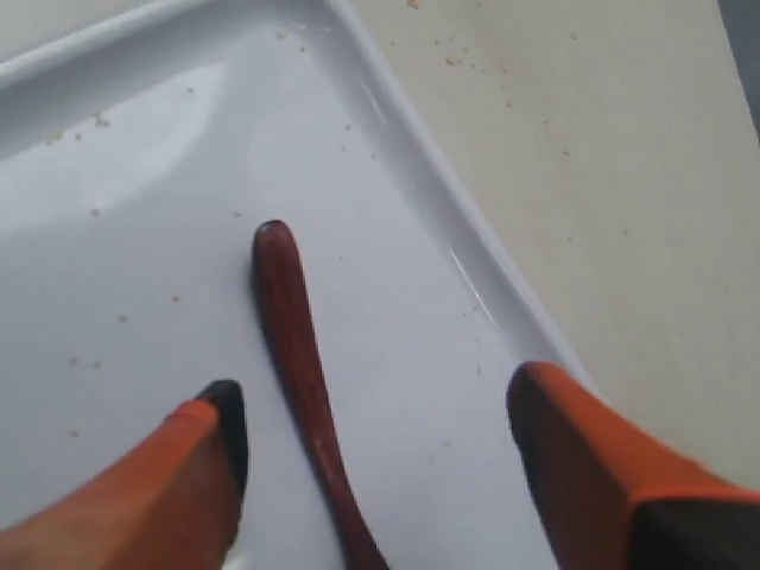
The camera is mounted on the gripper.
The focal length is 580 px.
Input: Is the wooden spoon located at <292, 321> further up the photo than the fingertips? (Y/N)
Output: Y.
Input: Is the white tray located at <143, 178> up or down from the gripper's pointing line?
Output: Move the gripper up.
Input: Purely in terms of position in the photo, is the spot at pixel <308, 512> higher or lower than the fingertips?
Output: In the photo, the spot at pixel <308, 512> appears lower than the fingertips.
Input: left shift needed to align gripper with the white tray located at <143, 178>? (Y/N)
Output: Y
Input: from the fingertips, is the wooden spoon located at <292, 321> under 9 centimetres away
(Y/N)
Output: Y
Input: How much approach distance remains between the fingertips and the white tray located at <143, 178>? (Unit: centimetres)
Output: 7.2 centimetres more.
